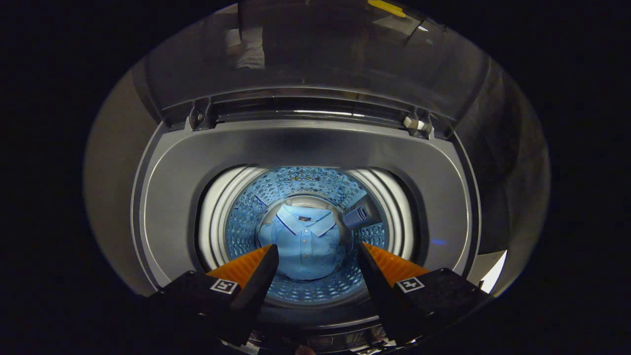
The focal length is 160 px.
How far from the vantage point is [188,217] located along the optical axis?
146 mm
